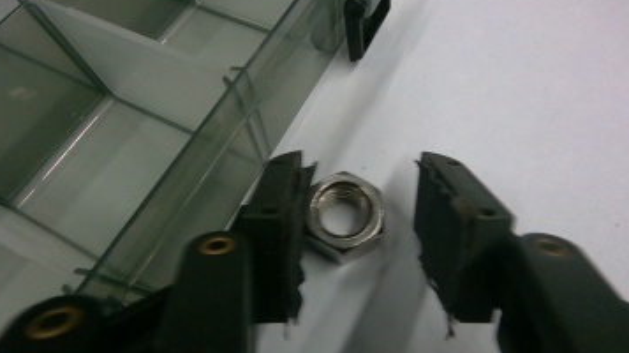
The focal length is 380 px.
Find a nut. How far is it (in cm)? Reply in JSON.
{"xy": [342, 189], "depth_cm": 10.5}
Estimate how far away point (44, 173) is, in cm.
11.9
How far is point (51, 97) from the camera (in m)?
0.114
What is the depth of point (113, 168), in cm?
11.9
